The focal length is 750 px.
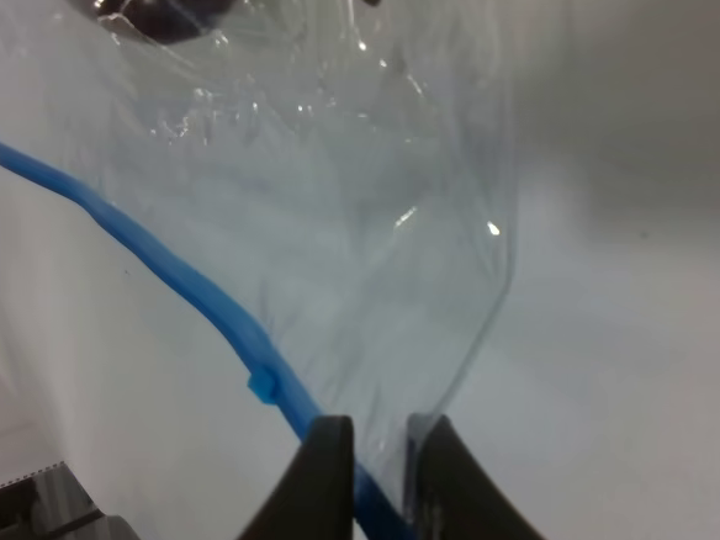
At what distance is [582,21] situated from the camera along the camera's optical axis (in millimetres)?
130

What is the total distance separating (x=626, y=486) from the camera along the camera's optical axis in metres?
0.148

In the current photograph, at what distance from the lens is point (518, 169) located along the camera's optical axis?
5.89 inches

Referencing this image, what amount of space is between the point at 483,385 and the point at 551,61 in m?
0.073

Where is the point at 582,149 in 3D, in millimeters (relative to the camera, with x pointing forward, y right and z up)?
(136, 40, 22)

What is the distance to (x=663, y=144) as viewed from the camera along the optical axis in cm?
12.5

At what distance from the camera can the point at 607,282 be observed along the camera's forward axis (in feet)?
0.458

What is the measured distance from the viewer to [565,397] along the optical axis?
6.05 inches

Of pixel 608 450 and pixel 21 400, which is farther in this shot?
pixel 21 400

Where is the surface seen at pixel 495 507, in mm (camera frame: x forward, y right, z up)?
(89, 16, -28)

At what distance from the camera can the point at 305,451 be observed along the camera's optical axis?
101 millimetres

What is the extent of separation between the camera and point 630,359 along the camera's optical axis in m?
0.140

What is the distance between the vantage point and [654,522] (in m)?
0.146

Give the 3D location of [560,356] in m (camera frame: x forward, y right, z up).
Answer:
(0.152, 0.040, -0.018)

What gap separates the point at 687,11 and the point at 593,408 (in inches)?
2.94

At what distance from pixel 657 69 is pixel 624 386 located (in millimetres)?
58

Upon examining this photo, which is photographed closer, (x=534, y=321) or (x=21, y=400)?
(x=534, y=321)

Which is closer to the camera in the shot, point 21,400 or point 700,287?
point 700,287

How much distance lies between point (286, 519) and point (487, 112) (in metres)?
0.098

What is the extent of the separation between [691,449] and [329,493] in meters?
0.077
